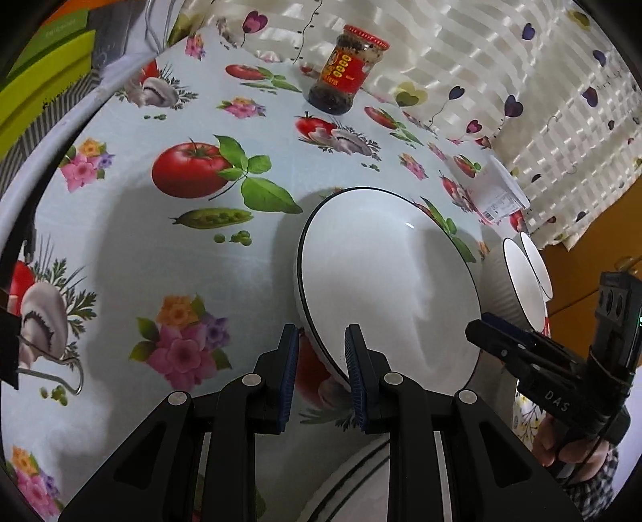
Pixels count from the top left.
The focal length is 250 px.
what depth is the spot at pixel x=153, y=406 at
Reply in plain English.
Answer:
Around 9.5 cm.
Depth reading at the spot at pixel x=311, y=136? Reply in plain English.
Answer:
That's 25.1 cm.
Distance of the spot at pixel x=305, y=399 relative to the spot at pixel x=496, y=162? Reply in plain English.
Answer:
About 46.7 cm apart.
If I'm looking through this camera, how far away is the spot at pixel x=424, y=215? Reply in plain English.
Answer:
The camera is 21.4 cm from the spot at pixel x=424, y=215.
